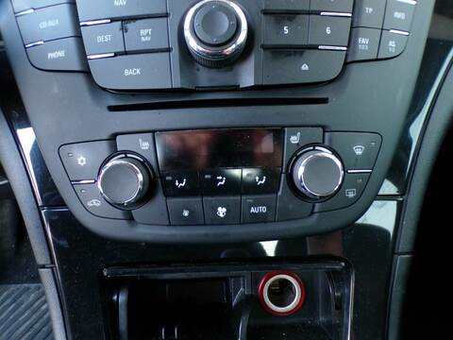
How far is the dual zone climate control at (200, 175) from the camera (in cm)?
19.2
